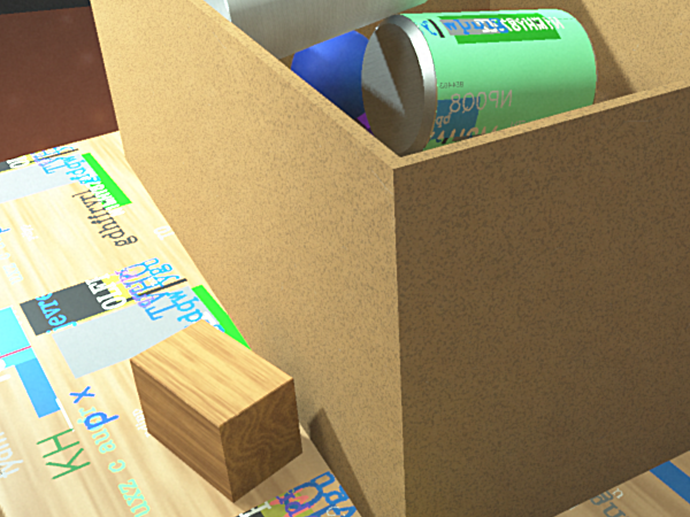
**Question:** How much farther into the scene does the point at (x=506, y=14) lie than the block near (x=219, y=407) in cm? Number only.
**Answer:** 12

**Question:** Which of these two is further from the camera: the can near (x=473, y=75), the point at (x=148, y=147)?
**Answer:** point at (x=148, y=147)

**Question:** Distance between the block near (x=219, y=407) and the can near (x=473, y=75) please
Give it in cm. Number only.
**Answer:** 21

**Question:** In this picture, how far from the camera is the point at (x=453, y=247) in cm? Number only.
**Answer:** 25

**Question:** What's the z-distance of the point at (x=581, y=9) from the camera in cm? Number only.
**Answer:** 60

**Question:** dist the point at (x=581, y=9) to the point at (x=453, y=247) in cm? Number only.
**Answer:** 40

**Question:** What depth would a depth sensor at the camera report for the point at (x=128, y=115) in cm? Number only.
**Answer:** 57

**Question:** What's the camera depth reading for the point at (x=672, y=299) in cm? Number only.
**Answer:** 31

